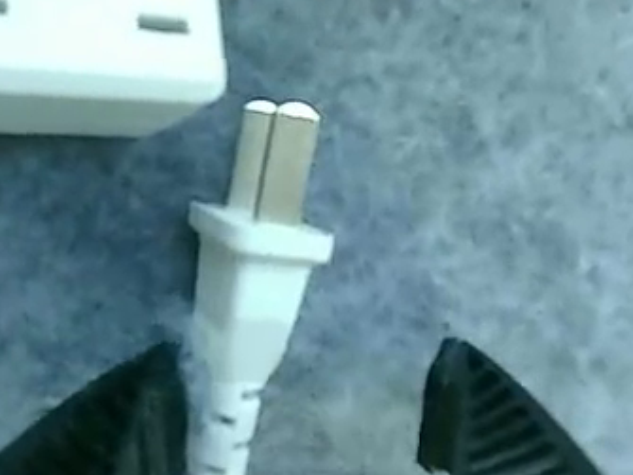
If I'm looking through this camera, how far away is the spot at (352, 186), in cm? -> 13.5
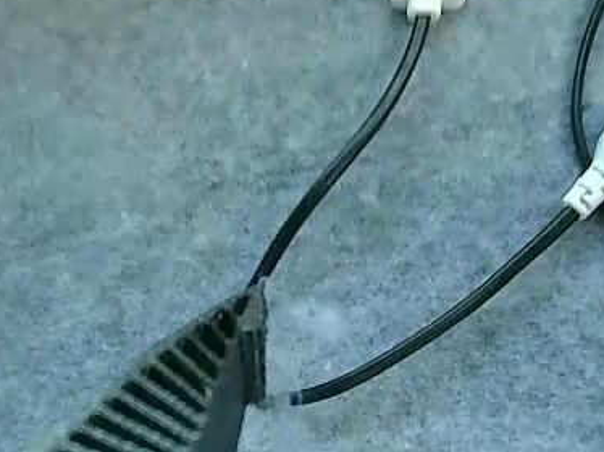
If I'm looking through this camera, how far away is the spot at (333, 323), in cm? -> 25.7
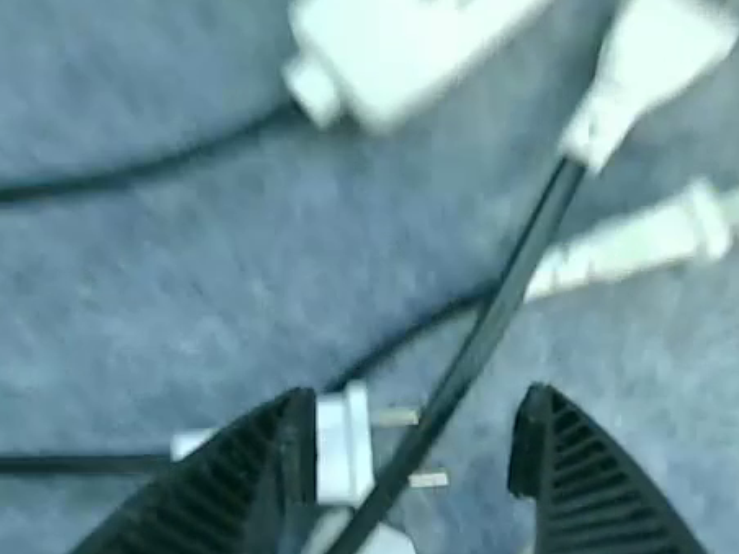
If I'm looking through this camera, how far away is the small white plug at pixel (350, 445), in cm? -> 15.1
